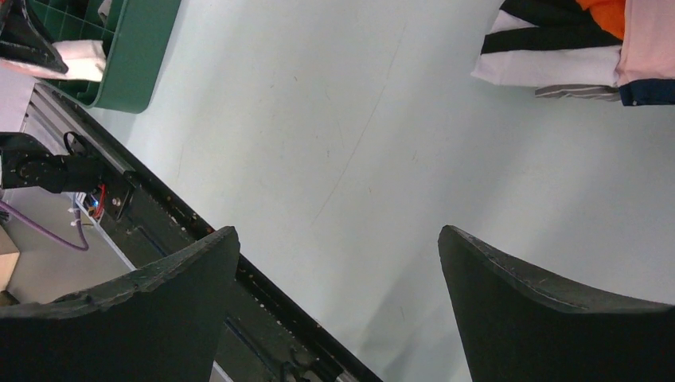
Query: What lateral offset do the fingertips have to make up to be aligned with the pink cloth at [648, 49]? Roughly is fine.
Result: Right: 22 cm
Query: Please estimate how far the pink cloth lies ahead of the gripper tips along its pointing axis. Roughly is fine.
Result: 16 cm
